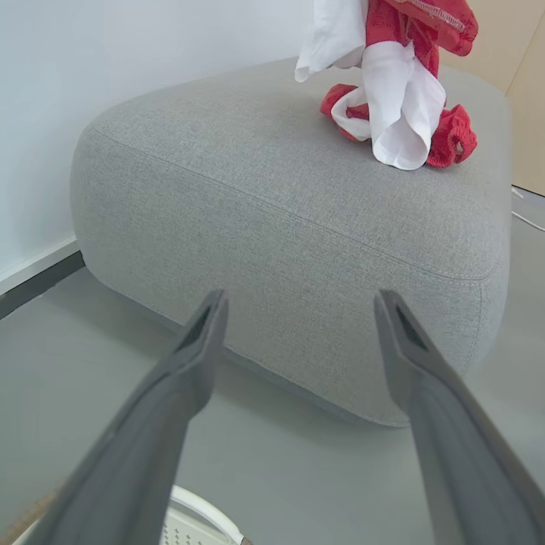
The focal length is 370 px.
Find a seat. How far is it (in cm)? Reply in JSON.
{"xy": [299, 204], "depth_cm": 38.2}
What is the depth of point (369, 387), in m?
0.422
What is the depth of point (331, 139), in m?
0.447
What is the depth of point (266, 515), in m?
0.451
